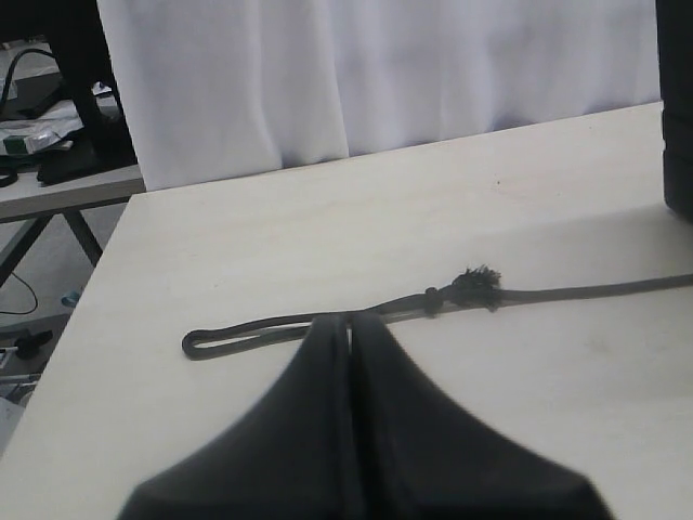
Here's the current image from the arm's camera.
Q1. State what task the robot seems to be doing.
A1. The robot seems to be handling a knotted dark cord on a table, perhaps to tie or untie it.

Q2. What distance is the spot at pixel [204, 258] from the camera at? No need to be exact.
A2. ~21 in.

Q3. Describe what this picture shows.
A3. A dark cord with a loop and a knotted, frayed-looking part lies on a pale table in front of a white cloth, with dark gripper fingers in the foreground and some equipment at the left.

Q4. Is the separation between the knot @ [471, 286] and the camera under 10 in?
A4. No.

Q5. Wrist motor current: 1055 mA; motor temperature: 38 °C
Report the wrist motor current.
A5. The wrist motor current is 1055 mA.

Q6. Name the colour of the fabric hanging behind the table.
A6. White, slightly greyish

